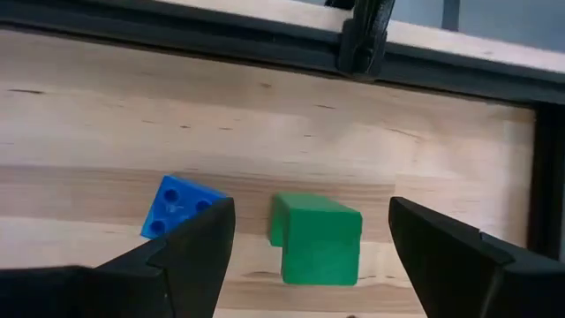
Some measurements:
Of the two, the spot at 252,273 and the green block near 315,238, which is closest to the camera?
the green block near 315,238
does the blue block near 177,206 sit further than 7.9 centimetres away from the lens
True or false?
true
Do you think the spot at 444,99 or the spot at 111,75 is closer to the camera?
the spot at 111,75
Need depth of the spot at 187,111 from the camera.
16.2 centimetres
Give me the range from the camera to the spot at 370,46.
14.8 centimetres
Does the gap between the lens and the spot at 410,65 exceed 9 centimetres? True or false?
true
Estimate the distance between the camera and the spot at 304,291.
17.1 centimetres
